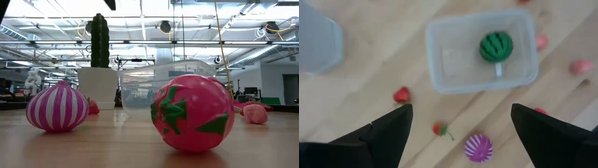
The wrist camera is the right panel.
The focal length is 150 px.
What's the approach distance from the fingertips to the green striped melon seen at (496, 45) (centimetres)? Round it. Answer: Around 18cm.
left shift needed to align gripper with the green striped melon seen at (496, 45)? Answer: Nope.
